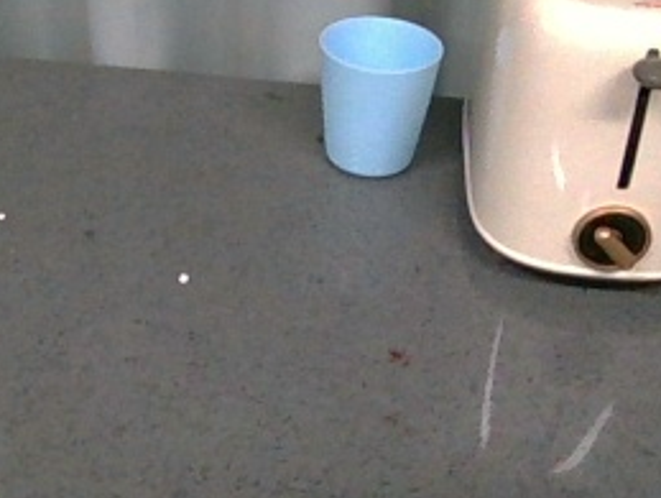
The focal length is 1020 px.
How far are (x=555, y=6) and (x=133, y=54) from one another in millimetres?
367

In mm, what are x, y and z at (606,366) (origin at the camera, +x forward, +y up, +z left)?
(523, -57, -137)

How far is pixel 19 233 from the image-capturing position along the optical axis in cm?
58.4

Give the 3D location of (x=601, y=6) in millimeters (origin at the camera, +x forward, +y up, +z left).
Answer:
(492, 117, -130)

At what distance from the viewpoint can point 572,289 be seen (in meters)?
0.572

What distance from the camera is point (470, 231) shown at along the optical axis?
61.2 cm

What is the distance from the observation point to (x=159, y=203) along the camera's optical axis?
0.617m

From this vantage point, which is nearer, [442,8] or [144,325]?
[144,325]

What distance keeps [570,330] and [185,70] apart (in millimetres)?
372

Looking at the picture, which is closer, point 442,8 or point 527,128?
point 527,128

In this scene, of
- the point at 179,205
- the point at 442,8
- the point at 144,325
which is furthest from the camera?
the point at 442,8

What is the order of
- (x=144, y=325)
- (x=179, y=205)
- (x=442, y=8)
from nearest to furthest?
(x=144, y=325)
(x=179, y=205)
(x=442, y=8)

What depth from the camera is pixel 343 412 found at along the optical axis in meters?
0.485

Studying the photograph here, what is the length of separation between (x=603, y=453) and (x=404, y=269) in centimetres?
15.3

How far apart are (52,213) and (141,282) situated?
0.088 metres

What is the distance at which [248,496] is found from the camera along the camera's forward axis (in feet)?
1.446

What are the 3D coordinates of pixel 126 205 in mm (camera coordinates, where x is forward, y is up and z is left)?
(613, 27, 124)

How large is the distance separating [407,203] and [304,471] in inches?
8.90

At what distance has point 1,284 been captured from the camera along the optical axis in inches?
21.41

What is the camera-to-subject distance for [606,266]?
21.69 inches

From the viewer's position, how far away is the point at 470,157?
0.614 meters

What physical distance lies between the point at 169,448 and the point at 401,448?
0.104 metres
